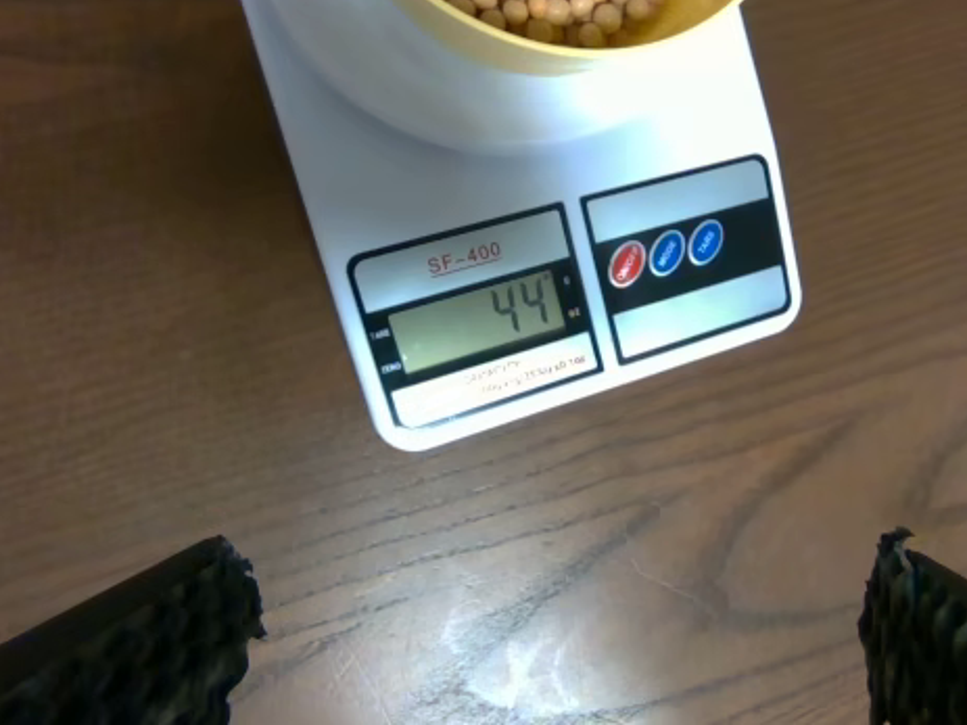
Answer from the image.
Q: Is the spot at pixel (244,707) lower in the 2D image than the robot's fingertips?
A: Yes.
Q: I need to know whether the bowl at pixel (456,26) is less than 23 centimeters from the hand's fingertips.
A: Yes
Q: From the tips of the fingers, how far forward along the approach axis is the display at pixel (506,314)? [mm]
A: The display at pixel (506,314) is 123 millimeters ahead.
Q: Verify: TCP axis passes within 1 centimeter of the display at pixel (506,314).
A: No
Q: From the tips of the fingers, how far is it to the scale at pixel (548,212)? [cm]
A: Distance is 13.7 centimeters.
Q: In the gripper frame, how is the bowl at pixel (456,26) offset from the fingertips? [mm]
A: Move 22 millimeters to the left, 71 millimeters up and 88 millimeters forward.
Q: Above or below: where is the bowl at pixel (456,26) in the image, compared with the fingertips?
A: In the image, the bowl at pixel (456,26) is above the fingertips.
